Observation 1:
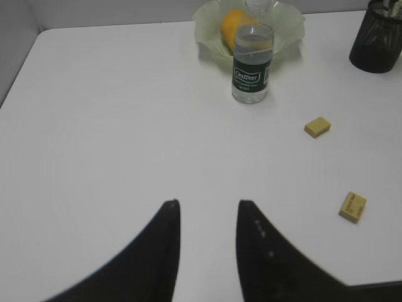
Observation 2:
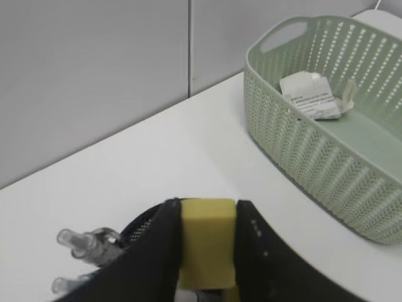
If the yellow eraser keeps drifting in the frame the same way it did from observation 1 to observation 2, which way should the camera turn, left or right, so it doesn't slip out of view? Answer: left
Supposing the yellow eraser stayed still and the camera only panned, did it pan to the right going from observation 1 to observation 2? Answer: yes
